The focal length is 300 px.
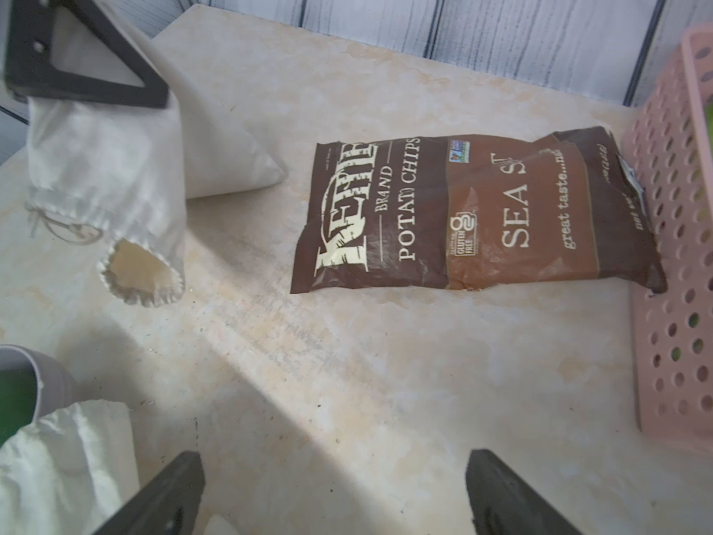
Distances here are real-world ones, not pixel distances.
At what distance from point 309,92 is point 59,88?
11.70 inches

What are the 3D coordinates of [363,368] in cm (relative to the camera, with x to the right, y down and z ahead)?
(0.5, 7.7, 24.0)

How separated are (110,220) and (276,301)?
140 millimetres

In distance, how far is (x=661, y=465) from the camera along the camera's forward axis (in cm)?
19.8

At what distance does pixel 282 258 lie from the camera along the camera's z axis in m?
0.29

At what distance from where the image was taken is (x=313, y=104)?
389 millimetres

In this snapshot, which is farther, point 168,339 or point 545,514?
point 168,339

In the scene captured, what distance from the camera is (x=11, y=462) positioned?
0.435 feet

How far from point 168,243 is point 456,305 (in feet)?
0.72

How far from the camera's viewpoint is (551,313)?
0.24m

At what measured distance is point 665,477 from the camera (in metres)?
0.20

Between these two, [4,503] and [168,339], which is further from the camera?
[168,339]

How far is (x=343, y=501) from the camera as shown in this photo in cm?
20.1

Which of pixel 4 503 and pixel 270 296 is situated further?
pixel 270 296

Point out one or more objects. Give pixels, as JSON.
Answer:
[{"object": "loose string", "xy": [62, 227]}]

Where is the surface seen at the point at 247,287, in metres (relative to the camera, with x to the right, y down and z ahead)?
(-0.106, 0.019, 0.283)

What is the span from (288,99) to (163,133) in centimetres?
24.8

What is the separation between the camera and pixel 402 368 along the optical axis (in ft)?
0.78
